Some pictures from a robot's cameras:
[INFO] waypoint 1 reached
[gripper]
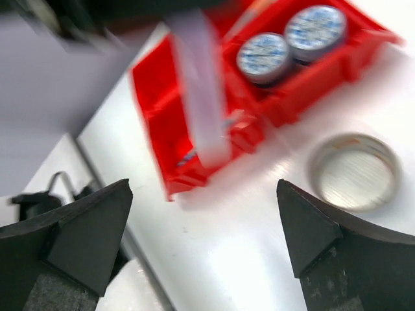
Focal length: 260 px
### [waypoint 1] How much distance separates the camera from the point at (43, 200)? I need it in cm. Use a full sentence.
Relative to the camera, the point at (43, 200) sits at a depth of 38.3 centimeters.

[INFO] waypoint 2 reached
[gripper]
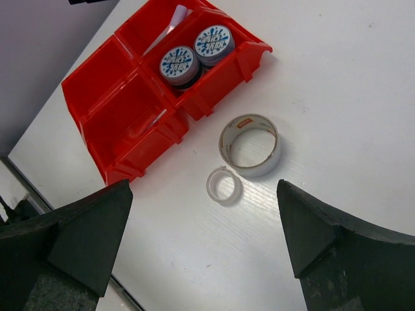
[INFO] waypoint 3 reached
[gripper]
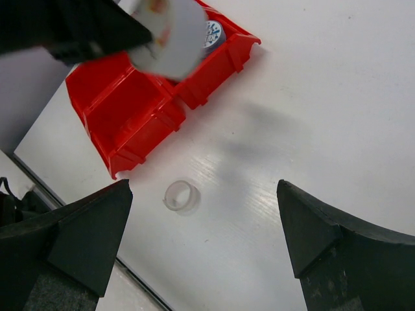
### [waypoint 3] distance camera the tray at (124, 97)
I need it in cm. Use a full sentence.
The camera is separated from the tray at (124, 97) by 47.9 centimeters.

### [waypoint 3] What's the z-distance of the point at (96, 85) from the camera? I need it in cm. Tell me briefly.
The scene depth at the point at (96, 85) is 55.8 centimeters.

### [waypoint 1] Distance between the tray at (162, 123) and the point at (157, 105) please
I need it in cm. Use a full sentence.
The actual distance between the tray at (162, 123) and the point at (157, 105) is close to 3.2 centimeters.

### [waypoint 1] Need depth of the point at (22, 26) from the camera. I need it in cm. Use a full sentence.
The camera sees the point at (22, 26) at a depth of 47.7 centimeters.

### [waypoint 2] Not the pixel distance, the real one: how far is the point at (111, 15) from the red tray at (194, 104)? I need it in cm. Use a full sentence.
distance from the point at (111, 15) to the red tray at (194, 104) is roughly 42.5 centimeters

